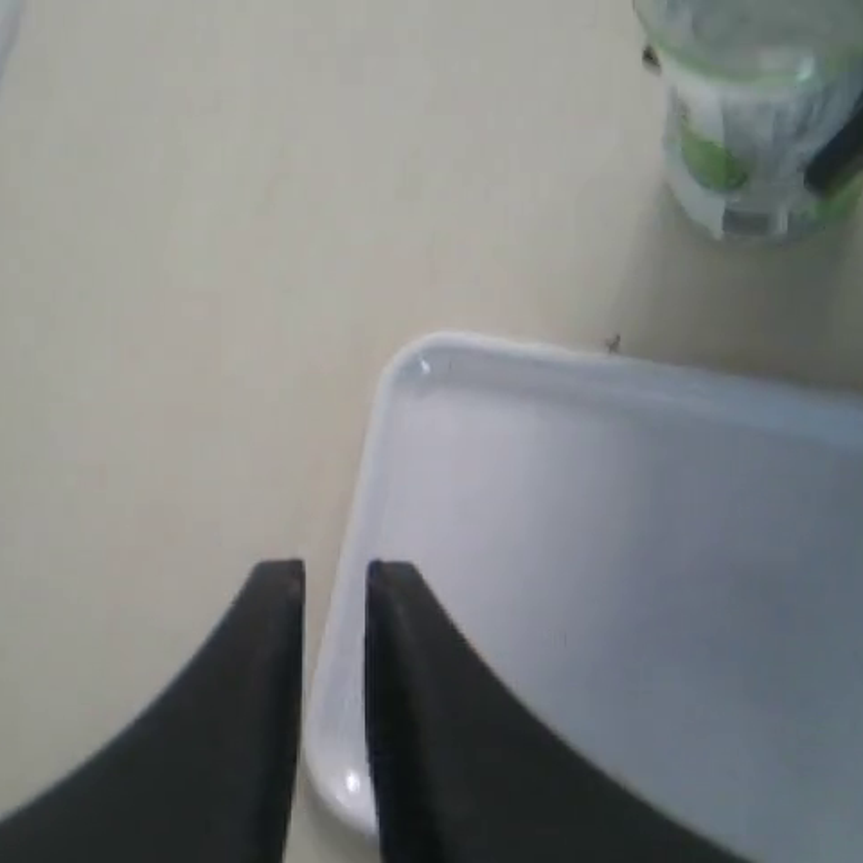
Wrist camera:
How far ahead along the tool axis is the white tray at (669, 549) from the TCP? 0.196m
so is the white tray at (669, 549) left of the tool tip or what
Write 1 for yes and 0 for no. 0
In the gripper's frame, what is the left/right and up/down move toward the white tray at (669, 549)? right by 0.127m and down by 0.104m
